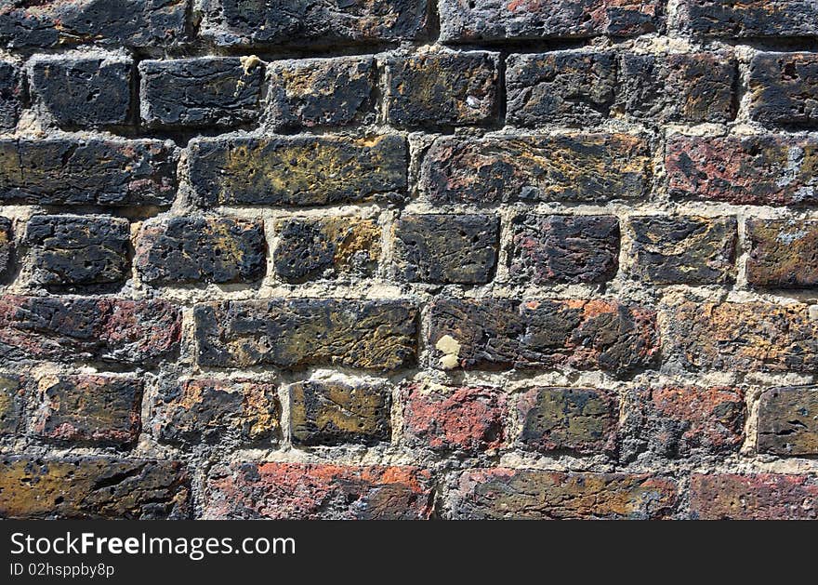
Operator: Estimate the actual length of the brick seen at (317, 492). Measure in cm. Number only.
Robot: 22.0
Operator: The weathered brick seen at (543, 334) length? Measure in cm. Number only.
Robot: 21.7
